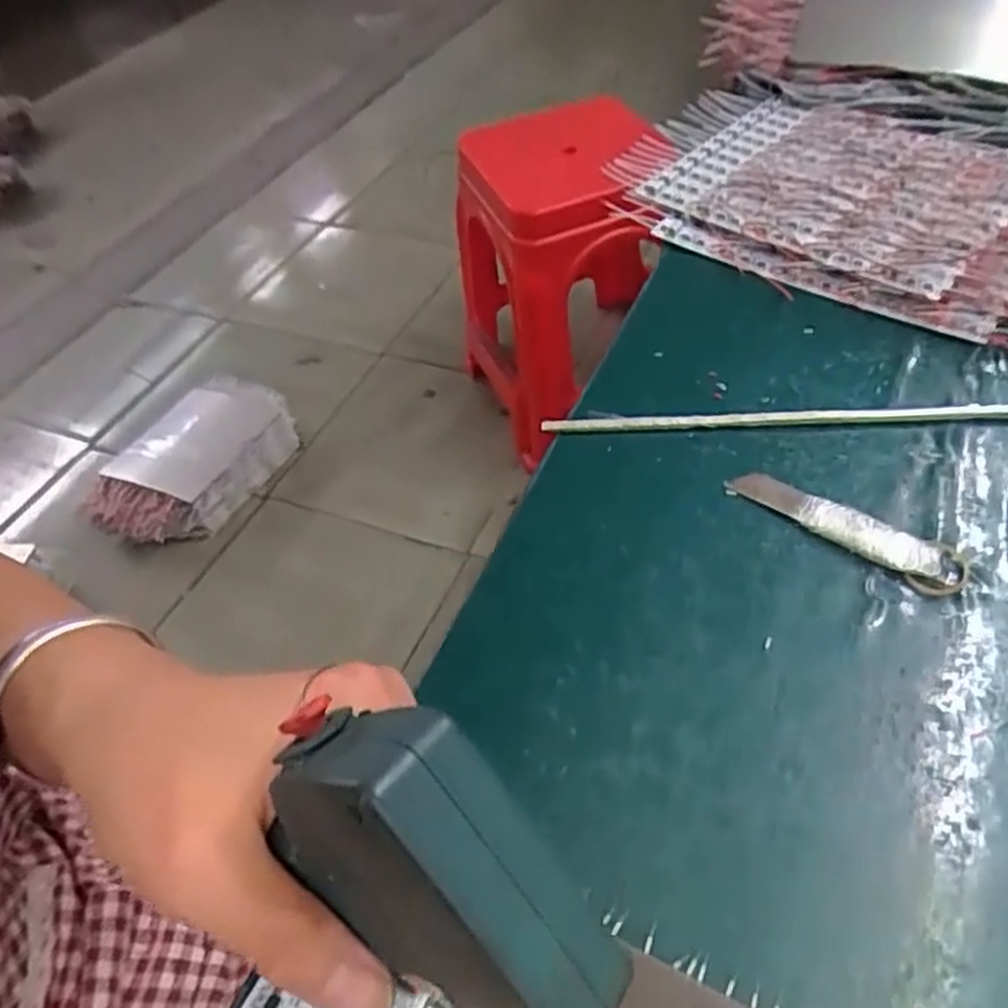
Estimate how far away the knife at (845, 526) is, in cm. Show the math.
Edges: (751, 473), (964, 584)
Actual size across the line of sight ≈ 11.6 cm
Apparent size = √((964 - 751)² + (584 - 473)²) = 240 px
Focal length ≈ 780 px
Distance from the camera = focal length · actual size / apparent size = 780 · 11.6 / 240 = 37.7 cm
